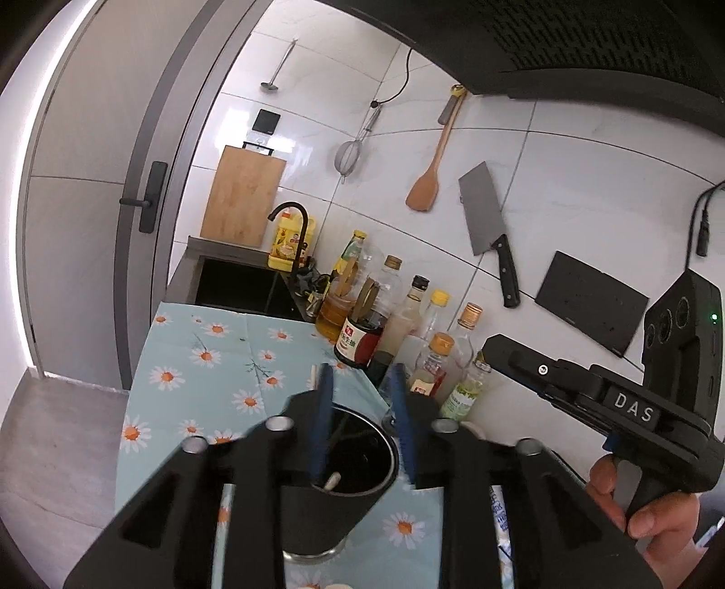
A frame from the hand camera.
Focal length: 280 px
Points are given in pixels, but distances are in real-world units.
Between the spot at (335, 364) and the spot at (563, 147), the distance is 644mm.
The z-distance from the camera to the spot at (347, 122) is 976mm.
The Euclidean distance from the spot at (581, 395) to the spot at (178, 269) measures 949mm.
